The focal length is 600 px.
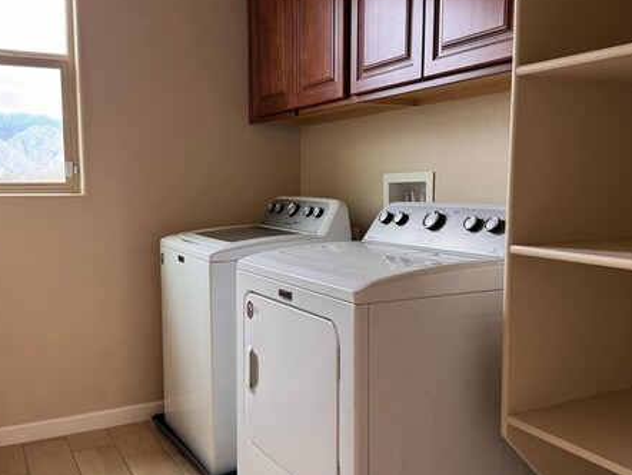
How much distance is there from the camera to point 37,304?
2.67 meters

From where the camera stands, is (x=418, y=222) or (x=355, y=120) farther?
(x=355, y=120)

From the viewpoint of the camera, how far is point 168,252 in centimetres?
268

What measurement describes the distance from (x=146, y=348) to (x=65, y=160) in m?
0.97

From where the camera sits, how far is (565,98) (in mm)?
1392

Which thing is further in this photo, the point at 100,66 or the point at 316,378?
the point at 100,66

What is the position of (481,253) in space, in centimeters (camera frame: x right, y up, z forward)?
(48, -5, 176)

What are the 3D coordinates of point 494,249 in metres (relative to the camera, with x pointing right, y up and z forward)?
(0.50, -0.03, 1.73)

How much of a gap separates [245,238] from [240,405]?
2.45 feet

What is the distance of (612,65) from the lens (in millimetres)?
1232

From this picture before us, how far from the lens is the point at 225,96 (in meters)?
3.02

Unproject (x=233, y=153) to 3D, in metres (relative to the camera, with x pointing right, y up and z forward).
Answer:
(-0.42, 0.42, 3.06)

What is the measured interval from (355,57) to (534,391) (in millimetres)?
1314

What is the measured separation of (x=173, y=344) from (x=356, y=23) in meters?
1.54

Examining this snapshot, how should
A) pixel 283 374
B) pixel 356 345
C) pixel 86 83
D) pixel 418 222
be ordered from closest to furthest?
pixel 356 345
pixel 283 374
pixel 418 222
pixel 86 83

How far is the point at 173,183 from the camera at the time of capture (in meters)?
2.92

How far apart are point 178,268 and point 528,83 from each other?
1675 mm

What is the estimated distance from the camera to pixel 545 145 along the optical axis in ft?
4.53

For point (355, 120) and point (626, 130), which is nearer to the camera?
point (626, 130)

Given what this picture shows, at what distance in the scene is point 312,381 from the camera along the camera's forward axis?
5.15 ft

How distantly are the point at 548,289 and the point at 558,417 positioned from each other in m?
0.29

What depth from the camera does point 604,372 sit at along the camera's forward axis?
1.53 m

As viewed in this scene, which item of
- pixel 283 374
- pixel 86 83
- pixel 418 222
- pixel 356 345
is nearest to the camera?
pixel 356 345
